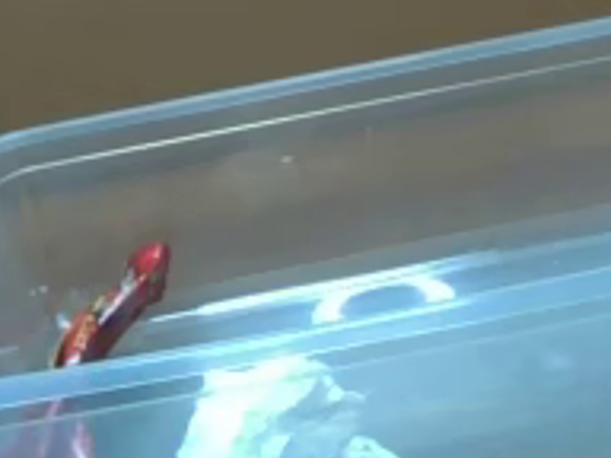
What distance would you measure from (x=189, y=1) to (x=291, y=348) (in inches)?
13.92

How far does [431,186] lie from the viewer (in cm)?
46.0

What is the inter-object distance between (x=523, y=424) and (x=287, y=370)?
74 millimetres

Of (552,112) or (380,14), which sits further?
(380,14)

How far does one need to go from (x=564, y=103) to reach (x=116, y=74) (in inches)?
11.20

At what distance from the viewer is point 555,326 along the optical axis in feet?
0.941

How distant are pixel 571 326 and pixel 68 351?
198 mm

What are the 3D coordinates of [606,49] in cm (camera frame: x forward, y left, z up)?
(42.6, -12.7, 7.6)

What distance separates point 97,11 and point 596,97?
0.974ft

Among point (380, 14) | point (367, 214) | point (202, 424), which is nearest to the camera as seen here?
point (202, 424)

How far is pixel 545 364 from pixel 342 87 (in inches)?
7.00

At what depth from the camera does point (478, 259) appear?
0.469 m

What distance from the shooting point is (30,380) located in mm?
285

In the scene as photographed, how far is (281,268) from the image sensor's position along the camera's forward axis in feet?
1.559

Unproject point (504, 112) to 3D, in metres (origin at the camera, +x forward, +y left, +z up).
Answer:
(0.442, -0.086, 0.051)

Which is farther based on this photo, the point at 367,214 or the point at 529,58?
the point at 367,214

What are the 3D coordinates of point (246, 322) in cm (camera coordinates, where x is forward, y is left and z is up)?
(46.8, 2.6, -4.1)

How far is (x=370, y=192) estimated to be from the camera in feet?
1.507

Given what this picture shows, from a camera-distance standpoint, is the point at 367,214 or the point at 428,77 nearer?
the point at 428,77

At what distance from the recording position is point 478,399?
11.89 inches

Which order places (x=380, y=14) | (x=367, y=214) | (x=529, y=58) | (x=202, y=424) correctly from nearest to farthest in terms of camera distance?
1. (x=202, y=424)
2. (x=529, y=58)
3. (x=367, y=214)
4. (x=380, y=14)

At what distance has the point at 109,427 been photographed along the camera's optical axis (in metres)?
0.296

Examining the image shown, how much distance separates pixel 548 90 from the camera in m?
0.436
